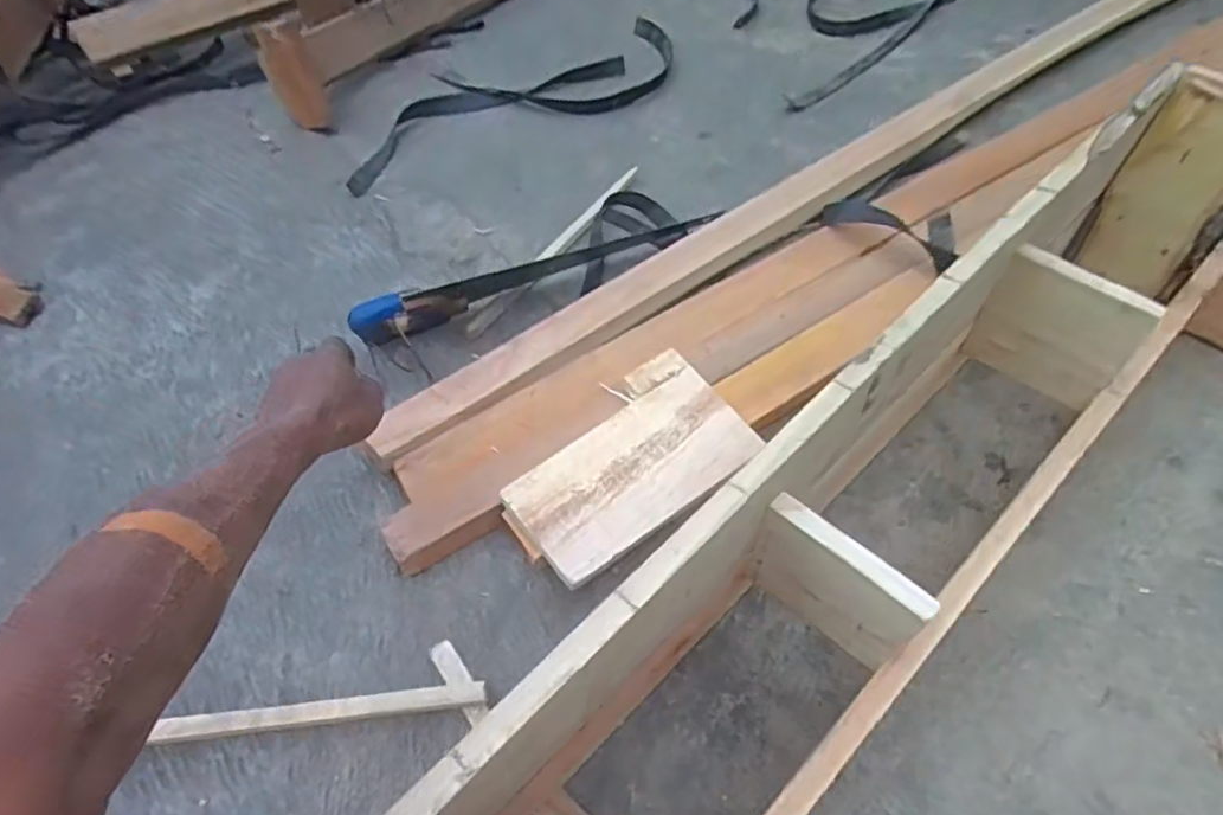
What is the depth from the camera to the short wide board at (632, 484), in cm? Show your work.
Opposite edges: (531, 556), (714, 388)
Real size parallel to the image plane ≈ 23.9 cm
Apparent size = √((714 − 531)² + (556 − 388)²) = 248 px
Focal length ≈ 690 px
Distance = focal length × real size ÷ apparent size = 690 × 23.9 ÷ 248 = 66.5 cm
